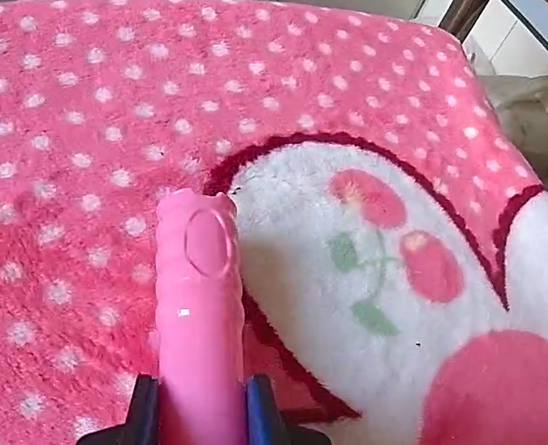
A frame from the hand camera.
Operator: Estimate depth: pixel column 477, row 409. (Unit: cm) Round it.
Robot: 17 cm
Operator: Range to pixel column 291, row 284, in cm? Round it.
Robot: 18 cm
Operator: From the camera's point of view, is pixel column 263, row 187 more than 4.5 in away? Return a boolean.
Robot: true
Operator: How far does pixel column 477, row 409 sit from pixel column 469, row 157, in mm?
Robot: 129 mm
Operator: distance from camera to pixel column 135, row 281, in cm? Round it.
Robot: 16 cm
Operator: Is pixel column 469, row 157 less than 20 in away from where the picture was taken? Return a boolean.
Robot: true
